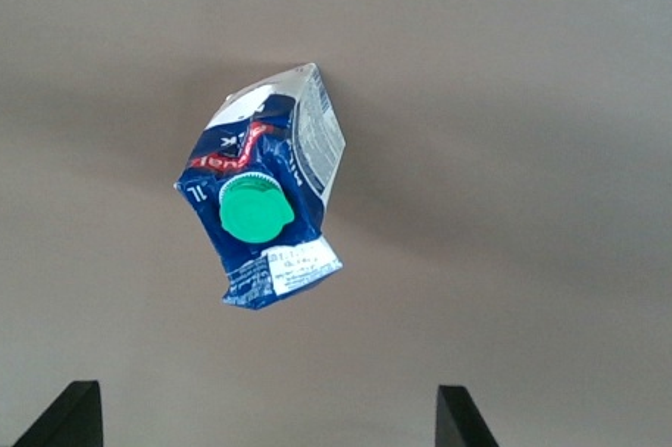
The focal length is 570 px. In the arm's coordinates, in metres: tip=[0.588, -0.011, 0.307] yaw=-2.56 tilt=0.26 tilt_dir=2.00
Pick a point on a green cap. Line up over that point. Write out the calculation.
Green cap: at (255, 205)
Going straight down, the gripper lands at: (296, 229)
Gap right in the image ≈ -0.018 m
Gap up in the image ≈ 0.014 m
Image right, in the arm's axes = (cos(yaw), sin(yaw)) = (cos(-2.56), sin(-2.56)) = (-0.836, -0.549)
Image up, in the arm's axes = (-sin(yaw), cos(yaw)) = (0.549, -0.836)
Move = gap right × image right + gap up × image up = -0.018 × (-0.836, -0.549) + 0.014 × (0.549, -0.836) = (0.023, -0.002) m
Goal = tip + move = (0.588, -0.011) + (0.023, -0.002) = (0.611, -0.013) m
Distance to move = √(0.023² + (-0.002)²) = 0.023 m
Lined up to begin with (within 0.02 m)? 0.023 ≥ 0.02, so no
